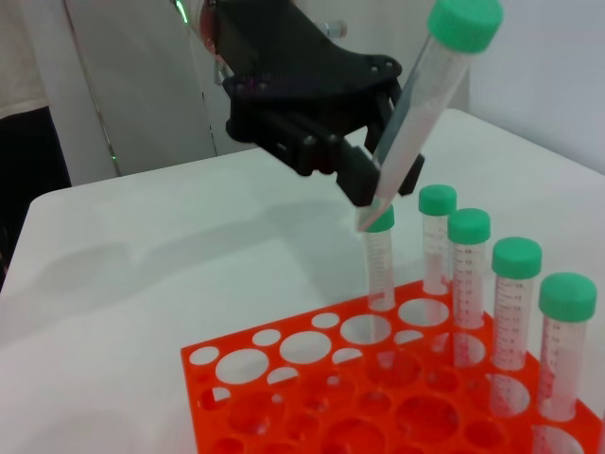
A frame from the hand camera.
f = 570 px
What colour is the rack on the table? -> Red
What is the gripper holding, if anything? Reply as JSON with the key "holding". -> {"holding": "clear plastic tube with a green cap"}
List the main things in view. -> Gripper, capped tubes, rack with holes, table
The rack at column 285, row 379 vs pixel column 190, row 95, which is nearer the lens? -> The rack at column 285, row 379.
Can you see whether pixel column 297, row 393 or pixel column 587, row 288 is farther from the camera? -> Pixel column 297, row 393.
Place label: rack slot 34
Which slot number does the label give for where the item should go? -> Slot 34
